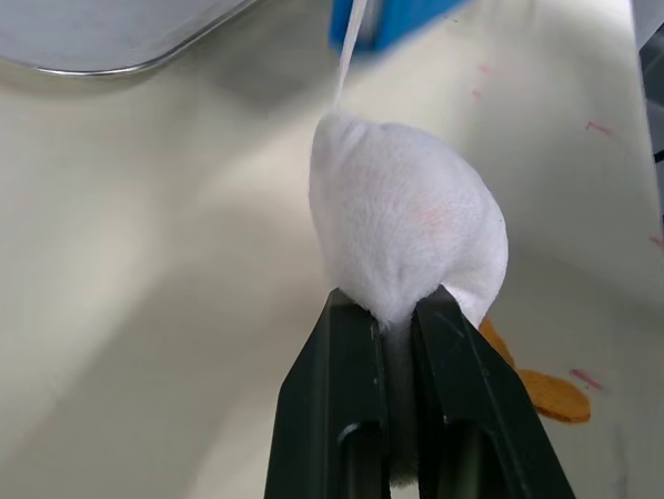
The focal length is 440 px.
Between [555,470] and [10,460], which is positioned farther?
[10,460]

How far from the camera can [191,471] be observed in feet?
0.408

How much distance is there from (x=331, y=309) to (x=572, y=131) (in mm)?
270

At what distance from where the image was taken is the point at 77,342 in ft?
0.453

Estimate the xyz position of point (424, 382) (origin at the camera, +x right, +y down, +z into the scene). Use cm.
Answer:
(1.4, 2.0, 6.4)

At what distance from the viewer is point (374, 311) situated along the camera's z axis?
0.073 metres

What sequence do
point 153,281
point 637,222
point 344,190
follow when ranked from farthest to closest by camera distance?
1. point 637,222
2. point 153,281
3. point 344,190

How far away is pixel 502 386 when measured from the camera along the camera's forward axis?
0.208ft

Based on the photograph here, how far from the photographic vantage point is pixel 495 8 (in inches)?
14.07

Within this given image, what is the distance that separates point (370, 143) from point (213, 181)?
11.7 centimetres

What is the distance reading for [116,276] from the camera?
15.3 cm

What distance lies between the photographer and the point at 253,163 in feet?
0.641

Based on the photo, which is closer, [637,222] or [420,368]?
[420,368]

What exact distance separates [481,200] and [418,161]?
0.055ft

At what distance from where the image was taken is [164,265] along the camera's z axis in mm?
158

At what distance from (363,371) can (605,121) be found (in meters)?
0.312

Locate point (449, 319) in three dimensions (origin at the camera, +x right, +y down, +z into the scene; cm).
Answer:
(1.9, 1.1, 6.9)
